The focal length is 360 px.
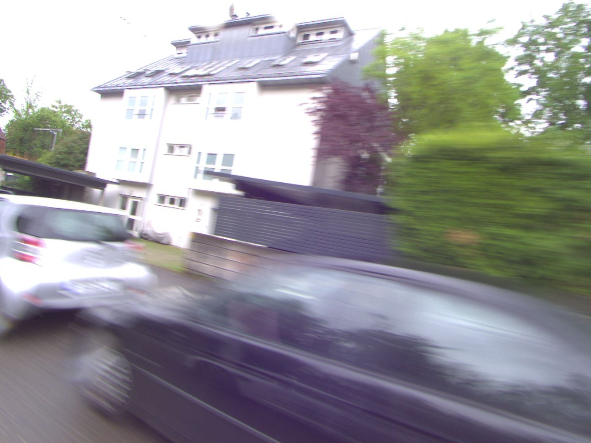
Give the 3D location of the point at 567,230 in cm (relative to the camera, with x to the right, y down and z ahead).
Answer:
(387, 13, 510)

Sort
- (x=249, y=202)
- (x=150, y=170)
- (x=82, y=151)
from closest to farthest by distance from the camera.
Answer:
(x=249, y=202) < (x=150, y=170) < (x=82, y=151)

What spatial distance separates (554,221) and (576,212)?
0.28 metres

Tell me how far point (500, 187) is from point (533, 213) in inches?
22.2

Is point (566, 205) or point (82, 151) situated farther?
point (82, 151)

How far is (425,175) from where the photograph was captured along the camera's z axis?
5.91m

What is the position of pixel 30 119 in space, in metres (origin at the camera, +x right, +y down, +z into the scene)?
(-39.02, -14.37, 54.95)

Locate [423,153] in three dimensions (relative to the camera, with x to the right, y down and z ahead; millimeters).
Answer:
(2126, -1089, 6044)

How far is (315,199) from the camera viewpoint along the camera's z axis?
9.26 meters

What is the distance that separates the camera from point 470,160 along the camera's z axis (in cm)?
561

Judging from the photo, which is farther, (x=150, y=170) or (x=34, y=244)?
(x=150, y=170)

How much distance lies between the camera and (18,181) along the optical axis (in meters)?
23.9

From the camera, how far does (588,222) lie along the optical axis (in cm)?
504

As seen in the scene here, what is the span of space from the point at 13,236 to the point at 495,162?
6.19 m

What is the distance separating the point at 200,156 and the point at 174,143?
2.78 meters

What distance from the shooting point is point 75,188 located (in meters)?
23.1

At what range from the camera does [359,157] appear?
47.7 feet

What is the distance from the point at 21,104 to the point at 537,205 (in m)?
68.9

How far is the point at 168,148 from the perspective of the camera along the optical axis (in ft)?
67.9

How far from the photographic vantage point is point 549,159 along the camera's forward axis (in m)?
5.10

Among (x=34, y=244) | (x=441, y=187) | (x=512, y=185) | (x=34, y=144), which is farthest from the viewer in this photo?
(x=34, y=144)

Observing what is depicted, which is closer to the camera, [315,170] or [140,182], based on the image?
[315,170]

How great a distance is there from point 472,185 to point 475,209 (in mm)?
351
